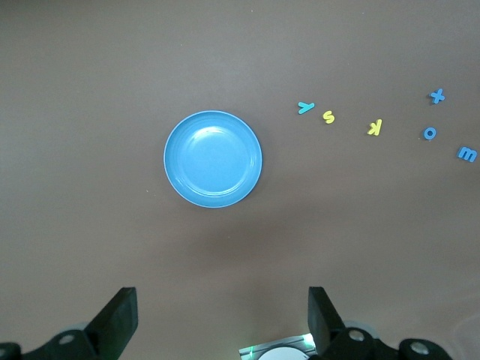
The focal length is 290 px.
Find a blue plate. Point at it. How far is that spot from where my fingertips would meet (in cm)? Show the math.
Where the fingertips would meet: pixel (224, 293), depth ≈ 16.4 cm
Blue plate: pixel (212, 155), depth ≈ 60.1 cm
Ahead = object depth - fingertip depth = 60.1 - 16.4 = 43.7 cm
Right of the fingertips ≈ -5.1 cm
Down from the fingertips ≈ -11.9 cm
Distance = √(ahead² + right² + down²) = √(43.7² + (-5.1)² + (-11.9)²) = 45.6 cm
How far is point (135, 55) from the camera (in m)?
0.564
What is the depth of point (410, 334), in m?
0.709
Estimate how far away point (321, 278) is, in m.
0.672
